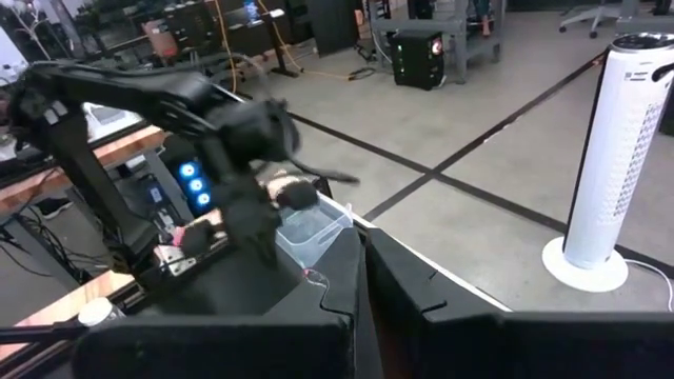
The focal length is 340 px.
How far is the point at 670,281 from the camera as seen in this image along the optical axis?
1323 mm

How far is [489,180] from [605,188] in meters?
0.904

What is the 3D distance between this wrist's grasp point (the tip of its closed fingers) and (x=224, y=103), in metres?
0.365

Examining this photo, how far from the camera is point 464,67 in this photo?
324.6cm

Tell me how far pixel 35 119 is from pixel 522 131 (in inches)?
103.04

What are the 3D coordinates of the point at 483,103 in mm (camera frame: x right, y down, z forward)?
(1247, -706, 2864)

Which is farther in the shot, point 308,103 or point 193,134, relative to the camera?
point 308,103

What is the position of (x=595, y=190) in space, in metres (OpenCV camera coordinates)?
(0.895, 0.008, 1.165)

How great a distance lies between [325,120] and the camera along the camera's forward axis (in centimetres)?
328.8

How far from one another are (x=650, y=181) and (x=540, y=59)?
2031 millimetres

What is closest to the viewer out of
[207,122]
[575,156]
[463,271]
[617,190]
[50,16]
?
[207,122]

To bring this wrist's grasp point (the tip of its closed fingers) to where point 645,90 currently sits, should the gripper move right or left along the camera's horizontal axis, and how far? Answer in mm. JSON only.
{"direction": "right", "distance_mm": 836}

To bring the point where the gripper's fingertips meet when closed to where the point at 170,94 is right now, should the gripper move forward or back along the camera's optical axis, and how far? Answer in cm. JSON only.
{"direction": "forward", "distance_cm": 26.8}

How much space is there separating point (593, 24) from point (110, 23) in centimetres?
507.1

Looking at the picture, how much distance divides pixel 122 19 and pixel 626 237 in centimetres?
471.2

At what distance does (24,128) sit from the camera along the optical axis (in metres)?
0.470

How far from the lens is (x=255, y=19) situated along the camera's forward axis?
420.4 cm

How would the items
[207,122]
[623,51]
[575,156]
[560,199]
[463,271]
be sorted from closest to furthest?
[207,122], [623,51], [463,271], [560,199], [575,156]

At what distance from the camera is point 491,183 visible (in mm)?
2026

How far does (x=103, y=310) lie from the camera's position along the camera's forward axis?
54.4cm

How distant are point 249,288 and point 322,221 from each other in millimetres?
207

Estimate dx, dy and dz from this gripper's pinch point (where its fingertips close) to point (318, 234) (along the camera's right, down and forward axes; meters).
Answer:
(-0.041, 0.066, 0.512)

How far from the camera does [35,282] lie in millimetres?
2153

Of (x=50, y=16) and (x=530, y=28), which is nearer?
(x=50, y=16)

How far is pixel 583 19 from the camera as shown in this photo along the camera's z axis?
3823 mm

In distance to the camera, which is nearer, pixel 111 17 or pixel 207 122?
pixel 207 122

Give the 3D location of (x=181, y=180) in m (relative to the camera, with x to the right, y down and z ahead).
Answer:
(-0.964, -0.045, 2.142)
